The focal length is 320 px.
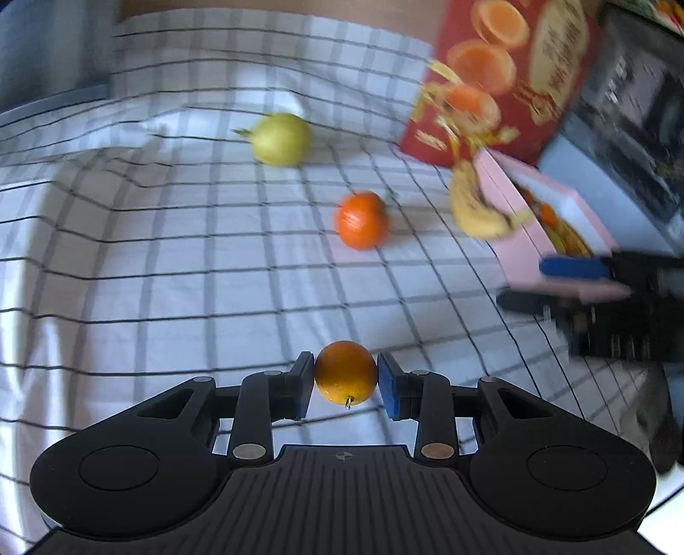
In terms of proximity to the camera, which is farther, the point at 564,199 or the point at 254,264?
the point at 564,199

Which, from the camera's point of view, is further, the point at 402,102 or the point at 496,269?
the point at 402,102

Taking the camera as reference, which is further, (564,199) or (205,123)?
(564,199)

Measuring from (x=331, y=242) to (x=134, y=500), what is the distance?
0.800 ft

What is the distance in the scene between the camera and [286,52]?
0.337 meters

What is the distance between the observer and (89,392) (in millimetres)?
137

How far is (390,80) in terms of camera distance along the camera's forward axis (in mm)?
398

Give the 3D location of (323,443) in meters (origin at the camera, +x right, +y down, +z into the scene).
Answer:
(-0.011, 0.092, 0.164)

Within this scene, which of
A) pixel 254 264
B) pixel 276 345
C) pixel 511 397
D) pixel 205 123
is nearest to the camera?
pixel 511 397

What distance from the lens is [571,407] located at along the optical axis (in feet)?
0.703

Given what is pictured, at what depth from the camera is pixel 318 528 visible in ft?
0.133

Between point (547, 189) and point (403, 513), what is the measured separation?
488 millimetres

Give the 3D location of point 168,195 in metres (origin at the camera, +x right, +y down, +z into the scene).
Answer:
(-0.164, -0.080, 0.261)

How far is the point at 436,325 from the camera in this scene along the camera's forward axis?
0.239 m

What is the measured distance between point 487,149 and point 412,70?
17.0 cm

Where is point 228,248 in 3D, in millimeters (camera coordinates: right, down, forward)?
(-90, -26, 238)

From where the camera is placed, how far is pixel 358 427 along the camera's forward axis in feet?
0.573

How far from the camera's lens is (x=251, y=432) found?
0.215ft

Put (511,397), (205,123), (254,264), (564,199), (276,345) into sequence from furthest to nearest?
(564,199) → (205,123) → (254,264) → (276,345) → (511,397)

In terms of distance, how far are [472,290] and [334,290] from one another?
130 millimetres

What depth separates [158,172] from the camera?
10.92 inches

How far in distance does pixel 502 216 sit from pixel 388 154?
0.646ft

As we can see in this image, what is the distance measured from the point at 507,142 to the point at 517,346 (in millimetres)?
303
